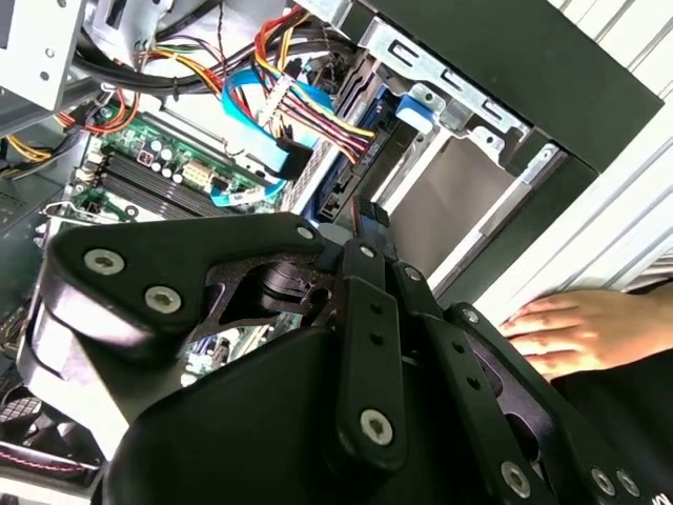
Q1. How far off is the surface at (323, 195) from the surface at (312, 338) (cm)? Round it. Digits only.
A1. 13

Q2. Which of the surface at (200, 26) and the surface at (125, 355) is the camera farther from?
A2. surface at (200, 26)

Q3. What is the true 3D distance from the surface at (644, 276) to the surface at (163, 123) (cm)? Round it. Digits only.
A3. 50

Q4. How far is the surface at (644, 276) from me, looking through this camera (cm)? Round it. Digits only.
A4. 45

Q5. From the viewpoint of this shot, is the surface at (323, 195) under 50 cm away?
A5. yes

Q6. What is the depth value of the surface at (312, 338) (cm)? Round it. Digits only.
A6. 9

Q7. How do the surface at (163, 123) and the surface at (208, 289) compare, which is closer to the camera?
A7. surface at (208, 289)

